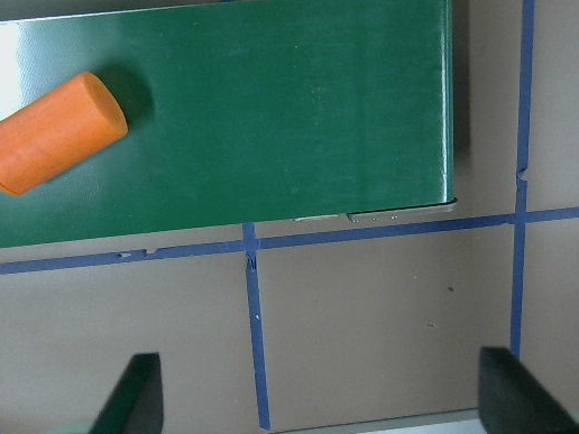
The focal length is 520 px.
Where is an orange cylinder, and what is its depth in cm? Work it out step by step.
Pixel: (72, 122)
Edges: (30, 104), (67, 167)
Span in the image = √((67 - 30)² + (167 - 104)²) = 73 px
Physical span ≈ 4.6 cm
Distance = focal length × physical span / span in the image = 520 × 4.6 / 73 = 32.8 cm
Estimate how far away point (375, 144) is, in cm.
36.2
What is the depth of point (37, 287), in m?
0.44
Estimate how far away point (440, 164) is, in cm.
36.9
